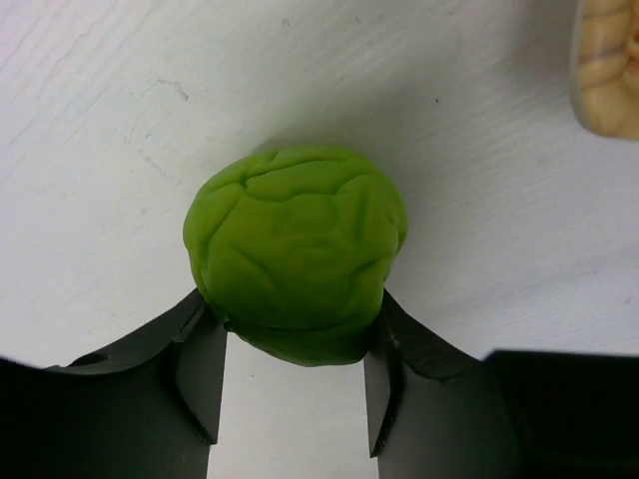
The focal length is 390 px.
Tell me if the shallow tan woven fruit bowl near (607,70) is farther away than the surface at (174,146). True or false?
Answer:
false
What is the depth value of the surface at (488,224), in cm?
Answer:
about 15.0 cm
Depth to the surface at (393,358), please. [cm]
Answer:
about 8.7 cm
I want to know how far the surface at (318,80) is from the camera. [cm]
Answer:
about 12.4 cm
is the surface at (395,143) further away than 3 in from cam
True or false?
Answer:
true
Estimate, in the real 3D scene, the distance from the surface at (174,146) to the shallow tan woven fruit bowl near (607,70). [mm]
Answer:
about 129 mm
